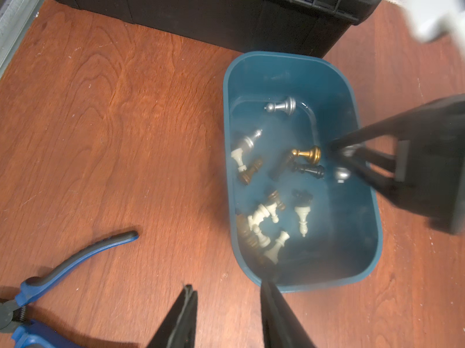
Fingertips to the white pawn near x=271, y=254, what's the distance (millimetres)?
151 millimetres in a straight line.
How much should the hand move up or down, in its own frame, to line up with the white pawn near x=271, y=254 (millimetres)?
In the tool frame, the vertical correction needed to align with the white pawn near x=271, y=254 is 95 millimetres down.
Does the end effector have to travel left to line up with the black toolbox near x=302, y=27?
no
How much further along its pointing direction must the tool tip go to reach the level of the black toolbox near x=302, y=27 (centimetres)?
About 24 centimetres, forward only.
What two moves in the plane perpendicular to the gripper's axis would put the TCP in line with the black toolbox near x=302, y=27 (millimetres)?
Move 90 millimetres to the right and 136 millimetres up.
